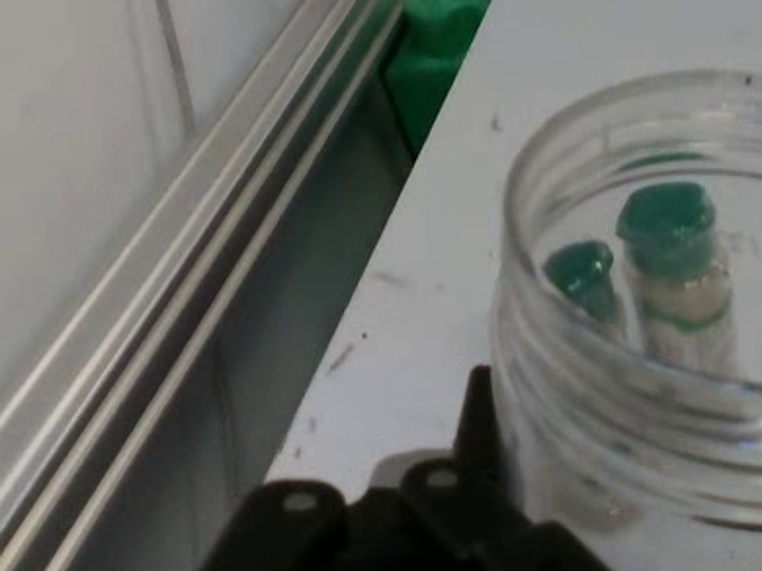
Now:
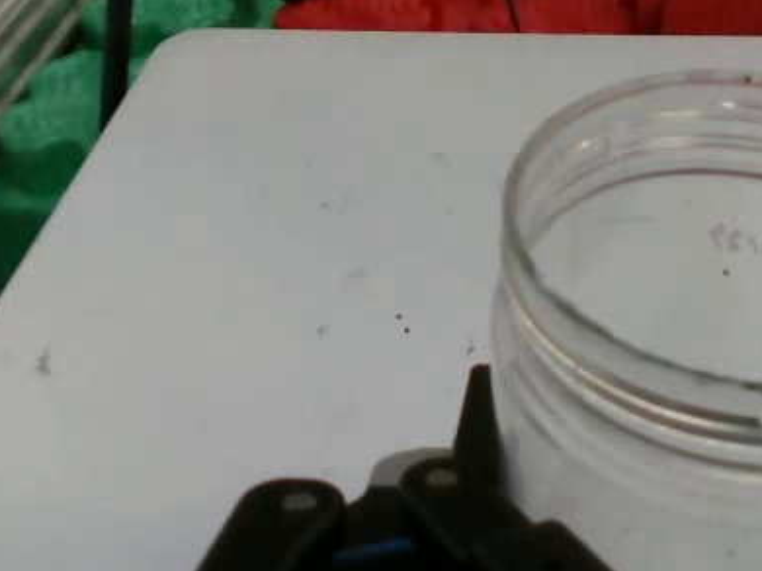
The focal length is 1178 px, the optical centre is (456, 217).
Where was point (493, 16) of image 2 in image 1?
out of view
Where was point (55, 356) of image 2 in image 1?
[501, 120]
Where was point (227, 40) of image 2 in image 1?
out of view
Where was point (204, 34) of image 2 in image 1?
out of view
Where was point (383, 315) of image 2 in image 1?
out of view
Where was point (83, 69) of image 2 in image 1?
out of view
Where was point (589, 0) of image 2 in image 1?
out of view
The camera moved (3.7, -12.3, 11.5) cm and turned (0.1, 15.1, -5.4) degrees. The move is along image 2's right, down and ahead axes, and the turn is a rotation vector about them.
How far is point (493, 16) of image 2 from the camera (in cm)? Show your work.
In image 1: out of view, so can't triangulate
Estimated depth: about 89.8 cm
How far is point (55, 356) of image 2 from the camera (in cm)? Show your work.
In image 1: (501, 120)
Lens distortion: small
Without the rotation = (501, 120) rotated by (-0.1, -15.1, 5.4) degrees = (196, 110)
Disparity in y = 110 - 356 = -246 px
Pixels from centre = 110 - 217 = -107 px
Depth = (focal length * move down - pixels from centre * move ahead) / disparity = (1178 * (-12.3) - (-107) * 11.5) / (-246) = (-14489.4 - (-1230.5)) / (-246) = -13258.9 / (-246) = 53.9 cm
